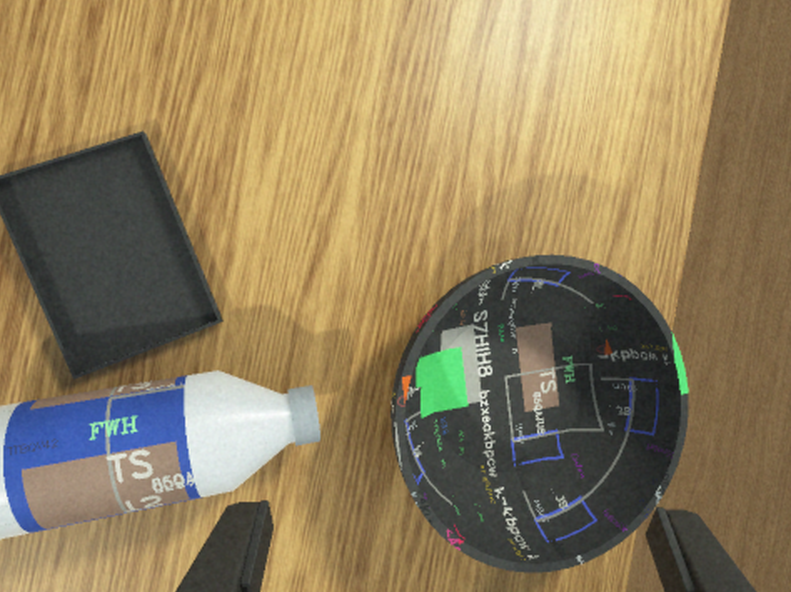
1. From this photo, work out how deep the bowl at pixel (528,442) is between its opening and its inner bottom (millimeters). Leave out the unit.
57
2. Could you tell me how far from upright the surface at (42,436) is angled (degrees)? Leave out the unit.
53
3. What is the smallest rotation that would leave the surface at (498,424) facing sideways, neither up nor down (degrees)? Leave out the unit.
90
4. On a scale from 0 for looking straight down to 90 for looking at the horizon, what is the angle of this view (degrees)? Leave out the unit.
12
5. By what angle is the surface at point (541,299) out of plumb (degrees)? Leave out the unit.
45
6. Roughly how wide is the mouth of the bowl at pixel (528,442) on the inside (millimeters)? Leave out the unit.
160
